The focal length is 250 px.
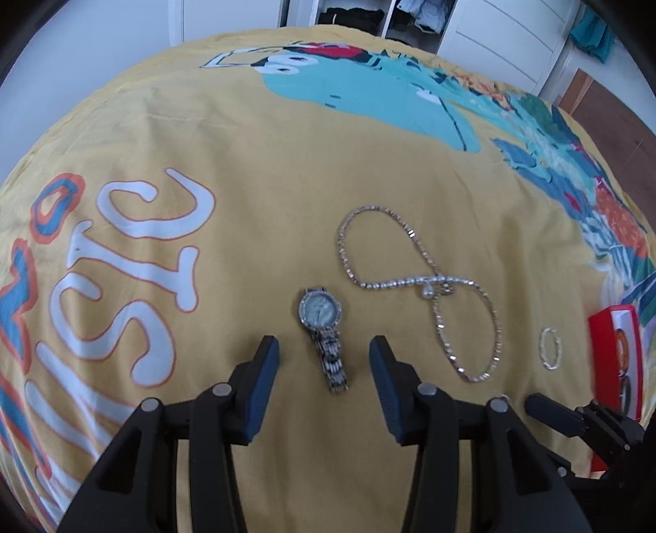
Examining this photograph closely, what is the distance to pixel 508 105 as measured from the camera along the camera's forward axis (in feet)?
1.641

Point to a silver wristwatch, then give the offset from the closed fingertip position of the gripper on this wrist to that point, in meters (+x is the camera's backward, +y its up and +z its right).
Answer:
(324, 332), offset (0.004, 0.006, 0.000)

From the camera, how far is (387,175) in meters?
0.187

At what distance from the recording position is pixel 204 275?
0.127m

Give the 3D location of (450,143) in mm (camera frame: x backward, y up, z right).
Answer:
(-242, 158, 150)

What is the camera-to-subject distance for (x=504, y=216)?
7.72 inches

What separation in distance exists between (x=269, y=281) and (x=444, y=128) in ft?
0.989

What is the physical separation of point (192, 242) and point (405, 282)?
5.10 inches

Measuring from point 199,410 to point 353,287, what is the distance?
4.00 inches

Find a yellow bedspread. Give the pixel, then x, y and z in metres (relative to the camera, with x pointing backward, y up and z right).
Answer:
[287,172], at (-0.173, 0.076, -0.027)

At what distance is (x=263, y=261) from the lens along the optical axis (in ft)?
0.454

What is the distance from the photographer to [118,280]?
0.113m

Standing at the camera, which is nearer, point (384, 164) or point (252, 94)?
point (384, 164)

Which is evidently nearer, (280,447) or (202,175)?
(280,447)

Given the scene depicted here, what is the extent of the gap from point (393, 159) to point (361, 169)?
0.127ft

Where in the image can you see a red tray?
[615,361]

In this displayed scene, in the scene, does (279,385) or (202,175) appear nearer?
(279,385)

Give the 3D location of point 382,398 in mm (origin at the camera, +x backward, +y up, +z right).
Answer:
(-88, -47, 22)

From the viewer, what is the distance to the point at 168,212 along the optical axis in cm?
13.8

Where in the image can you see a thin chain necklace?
(422, 283)

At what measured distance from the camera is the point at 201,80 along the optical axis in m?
0.244
